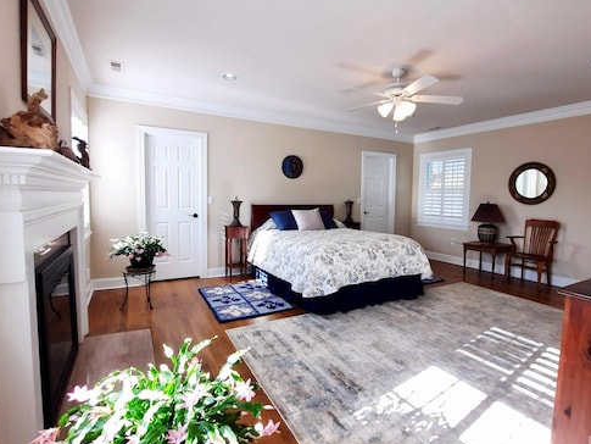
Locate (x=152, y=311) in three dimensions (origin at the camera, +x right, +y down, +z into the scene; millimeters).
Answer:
(-1472, 937, 3533)

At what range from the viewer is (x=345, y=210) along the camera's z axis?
19.5ft

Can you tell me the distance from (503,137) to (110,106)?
5785 mm

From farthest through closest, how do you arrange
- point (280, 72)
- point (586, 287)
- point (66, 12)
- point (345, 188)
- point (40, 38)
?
point (345, 188) > point (280, 72) > point (66, 12) > point (40, 38) > point (586, 287)

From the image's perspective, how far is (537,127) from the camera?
14.5 feet

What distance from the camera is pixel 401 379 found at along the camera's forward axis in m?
2.15

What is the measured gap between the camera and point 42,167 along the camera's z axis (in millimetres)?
1412

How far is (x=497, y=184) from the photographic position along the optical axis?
5.00 m

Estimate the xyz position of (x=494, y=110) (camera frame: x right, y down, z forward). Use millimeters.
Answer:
(2947, -1648, 4394)

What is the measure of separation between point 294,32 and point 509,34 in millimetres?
1726

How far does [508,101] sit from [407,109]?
195 cm

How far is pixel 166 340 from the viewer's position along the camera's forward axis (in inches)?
112

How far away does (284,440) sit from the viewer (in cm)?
169

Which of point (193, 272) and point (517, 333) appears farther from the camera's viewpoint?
point (193, 272)

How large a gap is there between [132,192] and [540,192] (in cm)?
582

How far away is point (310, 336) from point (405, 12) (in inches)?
105

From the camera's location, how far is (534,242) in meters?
4.41

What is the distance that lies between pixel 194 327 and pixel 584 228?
16.5 ft

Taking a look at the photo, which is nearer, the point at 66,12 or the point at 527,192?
the point at 66,12

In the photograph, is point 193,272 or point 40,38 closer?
point 40,38

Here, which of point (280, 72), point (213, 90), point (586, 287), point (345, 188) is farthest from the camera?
point (345, 188)

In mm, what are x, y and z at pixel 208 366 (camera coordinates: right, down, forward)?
(-612, 1049, 2416)

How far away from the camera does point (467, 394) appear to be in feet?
6.45
